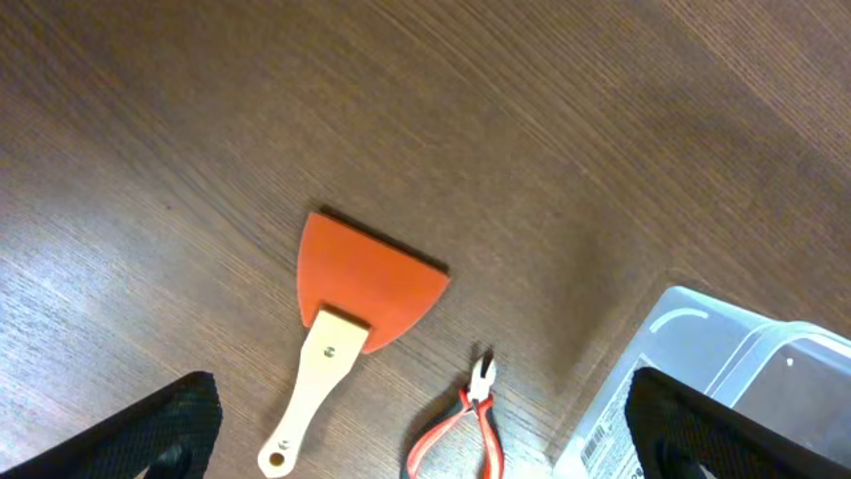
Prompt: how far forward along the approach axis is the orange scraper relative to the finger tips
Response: Approximately 6.5 inches.

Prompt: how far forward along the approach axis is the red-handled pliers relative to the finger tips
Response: Approximately 5.7 inches.

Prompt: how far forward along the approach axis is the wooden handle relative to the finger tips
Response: Approximately 5.8 inches.

